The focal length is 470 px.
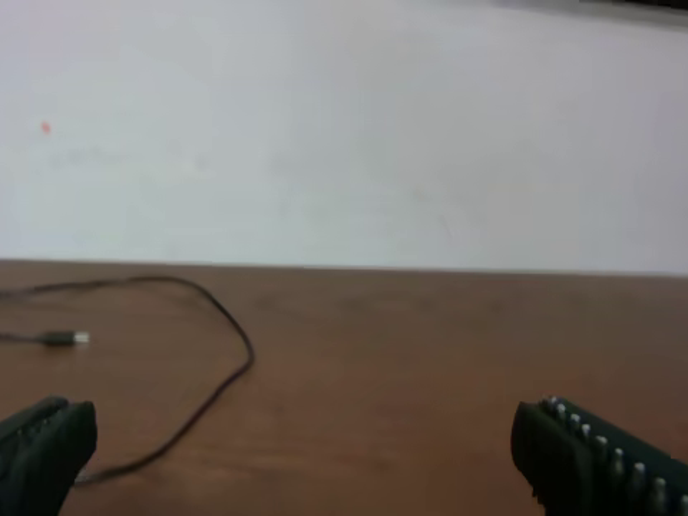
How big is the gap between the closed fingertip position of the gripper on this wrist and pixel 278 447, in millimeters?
292

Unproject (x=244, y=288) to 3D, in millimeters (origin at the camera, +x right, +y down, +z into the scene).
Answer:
(-127, 39, 583)

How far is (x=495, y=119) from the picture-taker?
0.636 m

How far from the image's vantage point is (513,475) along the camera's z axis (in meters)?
0.374

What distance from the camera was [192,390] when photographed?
40.2 cm

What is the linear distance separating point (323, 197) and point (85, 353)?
13.51 inches

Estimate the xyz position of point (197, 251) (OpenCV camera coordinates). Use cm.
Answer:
(-20.0, -0.9, 61.8)

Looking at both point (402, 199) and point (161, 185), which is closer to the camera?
point (161, 185)

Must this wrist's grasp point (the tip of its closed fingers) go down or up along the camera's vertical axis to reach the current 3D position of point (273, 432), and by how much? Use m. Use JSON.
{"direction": "down", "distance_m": 0.107}

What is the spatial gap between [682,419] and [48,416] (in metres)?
0.559

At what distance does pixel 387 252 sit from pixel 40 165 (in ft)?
1.526

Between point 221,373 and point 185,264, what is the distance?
0.235 meters

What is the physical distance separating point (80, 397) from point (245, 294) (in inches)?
9.09

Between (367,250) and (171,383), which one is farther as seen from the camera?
(367,250)

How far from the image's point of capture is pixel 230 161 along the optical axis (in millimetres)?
580

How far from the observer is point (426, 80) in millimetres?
596

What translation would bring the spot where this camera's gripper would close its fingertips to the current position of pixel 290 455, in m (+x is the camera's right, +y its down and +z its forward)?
(-0.033, 0.118, 0.261)

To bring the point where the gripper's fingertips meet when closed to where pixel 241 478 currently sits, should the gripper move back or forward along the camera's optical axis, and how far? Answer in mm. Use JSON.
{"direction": "forward", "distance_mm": 233}

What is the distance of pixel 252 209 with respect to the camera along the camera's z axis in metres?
0.612

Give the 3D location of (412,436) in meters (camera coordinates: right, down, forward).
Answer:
(0.056, 0.150, 0.395)

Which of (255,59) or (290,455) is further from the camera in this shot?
(255,59)

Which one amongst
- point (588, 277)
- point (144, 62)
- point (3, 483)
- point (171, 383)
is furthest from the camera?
point (588, 277)

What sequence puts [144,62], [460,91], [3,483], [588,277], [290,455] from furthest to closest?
[588,277] → [460,91] → [144,62] → [290,455] → [3,483]

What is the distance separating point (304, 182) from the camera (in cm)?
61.2

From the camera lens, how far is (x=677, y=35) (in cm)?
64.8

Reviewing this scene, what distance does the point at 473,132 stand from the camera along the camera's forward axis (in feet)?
2.089

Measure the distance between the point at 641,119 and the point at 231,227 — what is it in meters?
0.592
